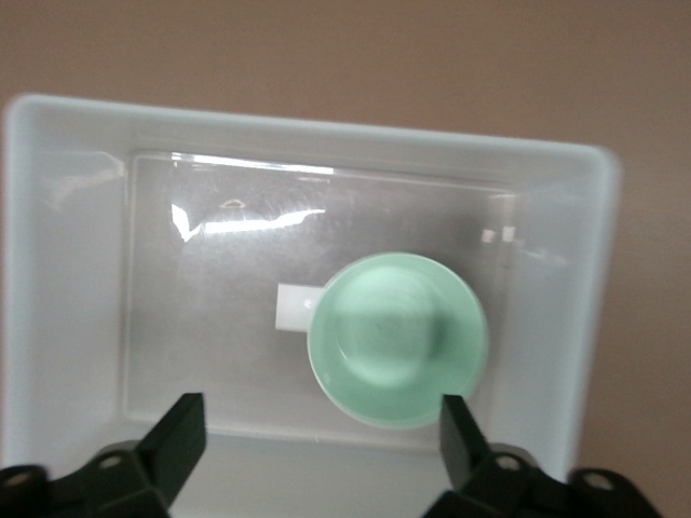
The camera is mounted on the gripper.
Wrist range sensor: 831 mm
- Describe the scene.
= A translucent whitish plastic bin sits on a plain brown surface, with a round pale green bowl or cup inside it. A small white rectangle pokes out from beside the green item, and light reflects off the bin's floor. Two black gripper fingers reach in from the bottom of the view.
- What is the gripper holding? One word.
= Nothing
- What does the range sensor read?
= The wrist range sensor reads 831 mm.
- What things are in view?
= A translucent plastic bin, a pale green bowl or cup, a small white rectangle, a brown surface and two black gripper fingers.
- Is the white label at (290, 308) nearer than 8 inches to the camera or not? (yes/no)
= no
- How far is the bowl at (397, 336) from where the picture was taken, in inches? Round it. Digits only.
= 13
